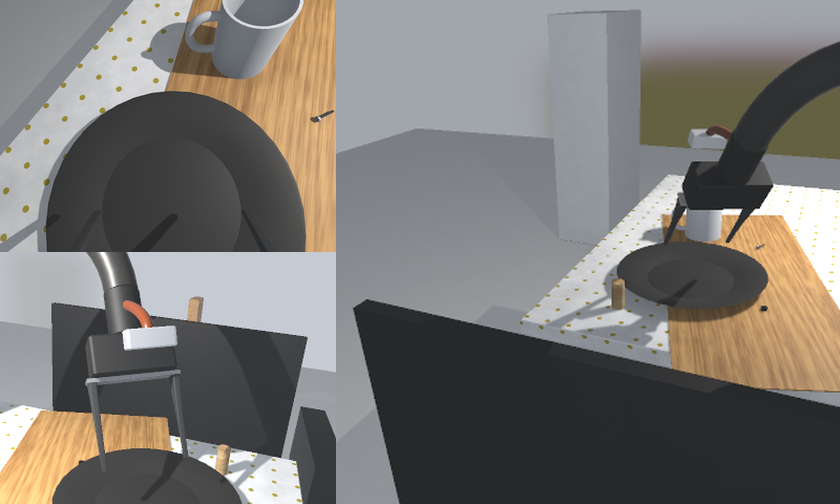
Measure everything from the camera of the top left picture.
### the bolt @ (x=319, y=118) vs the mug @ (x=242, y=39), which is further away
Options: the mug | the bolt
the bolt

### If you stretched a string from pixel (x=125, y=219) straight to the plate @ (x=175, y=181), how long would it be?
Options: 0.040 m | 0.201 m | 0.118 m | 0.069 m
0.069 m

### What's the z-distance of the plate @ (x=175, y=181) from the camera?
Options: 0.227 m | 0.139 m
0.227 m

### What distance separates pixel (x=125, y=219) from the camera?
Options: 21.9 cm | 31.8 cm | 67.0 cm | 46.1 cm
21.9 cm

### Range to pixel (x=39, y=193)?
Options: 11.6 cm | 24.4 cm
24.4 cm

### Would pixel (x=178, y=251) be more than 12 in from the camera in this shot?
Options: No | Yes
No

